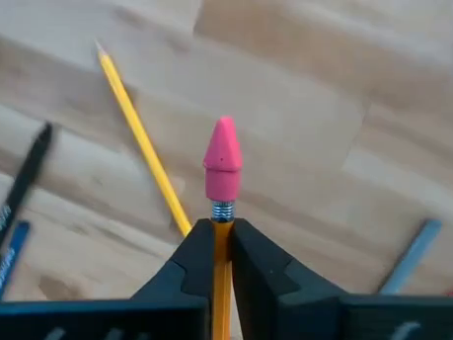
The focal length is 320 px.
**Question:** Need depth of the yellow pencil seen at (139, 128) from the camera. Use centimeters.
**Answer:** about 20.9 centimeters

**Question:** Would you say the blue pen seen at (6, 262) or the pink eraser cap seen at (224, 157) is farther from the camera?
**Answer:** the blue pen

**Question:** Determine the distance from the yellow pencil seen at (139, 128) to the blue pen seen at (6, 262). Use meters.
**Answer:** about 0.137 meters

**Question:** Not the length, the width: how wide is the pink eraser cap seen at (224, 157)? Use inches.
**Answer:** about 0.5 inches

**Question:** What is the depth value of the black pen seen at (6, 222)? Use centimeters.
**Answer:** about 22.5 centimeters

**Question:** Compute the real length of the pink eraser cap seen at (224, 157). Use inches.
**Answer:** about 1.0 inches

